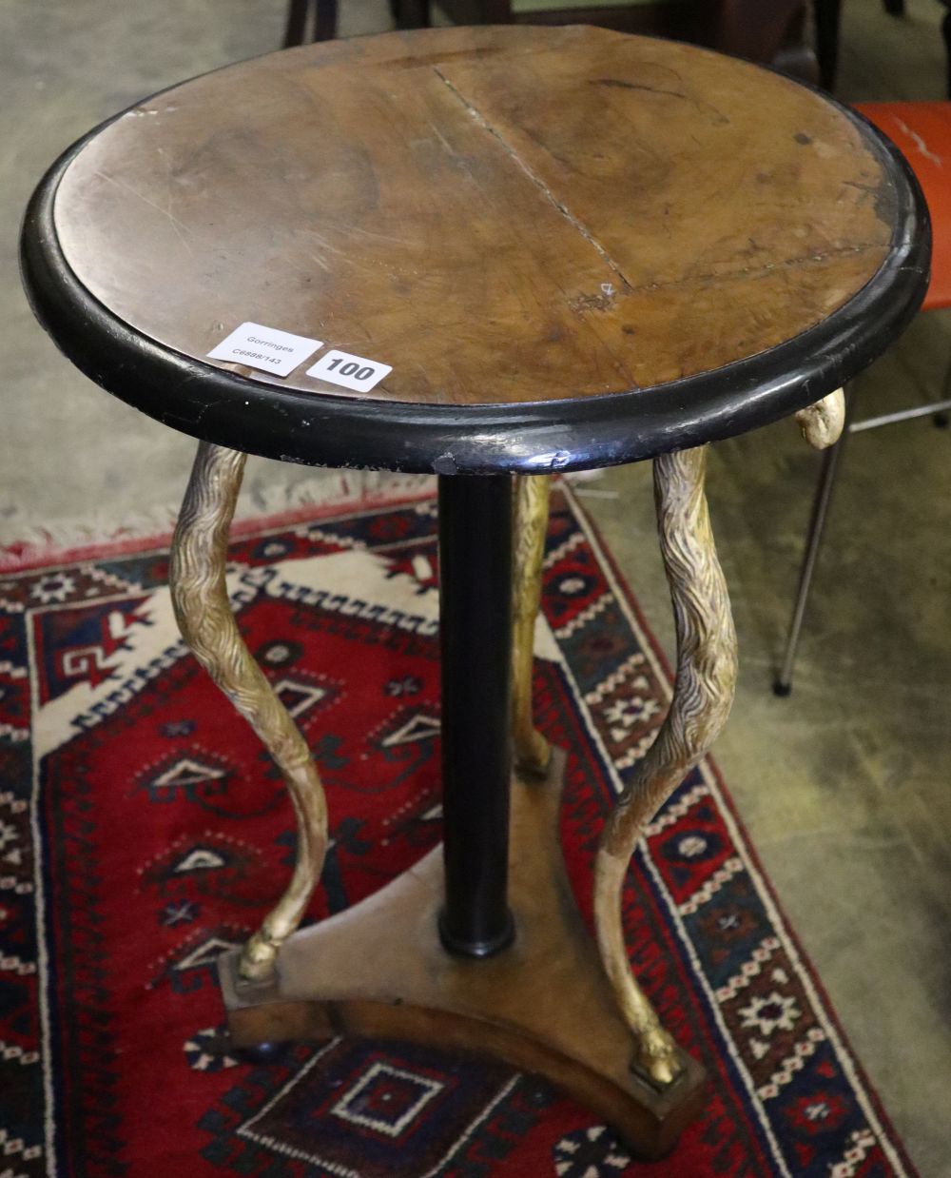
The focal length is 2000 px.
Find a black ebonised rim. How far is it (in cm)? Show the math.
Position in the image: (479, 425)
Edges: (90, 376), (910, 320)
Size in the image = sqrt((910 - 90)**2 + (376 - 320)**2) = 822 px
Physical size ~ 47.8 cm
Depth = focal length * physical size / size in the image = 2000 * 47.8 / 822 = 116.3 cm
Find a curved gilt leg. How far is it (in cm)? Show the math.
Position in the image: (674, 734)
Edges: (632, 1064), (703, 446)
Size in the image = sqrt((703 - 632)**2 + (1064 - 446)**2) = 622 px
Physical size ~ 41.9 cm
Depth = focal length * physical size / size in the image = 2000 * 41.9 / 622 = 134.7 cm
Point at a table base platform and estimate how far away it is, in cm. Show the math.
Position in the image: (474, 994)
Edges: (226, 955), (699, 1065)
Size in the image = sqrt((699 - 226)**2 + (1065 - 955)**2) = 486 px
Physical size ~ 39.9 cm
Depth = focal length * physical size / size in the image = 2000 * 39.9 / 486 = 164.2 cm
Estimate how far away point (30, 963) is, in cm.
176.1
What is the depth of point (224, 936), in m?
1.788
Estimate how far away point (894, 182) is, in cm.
135.3
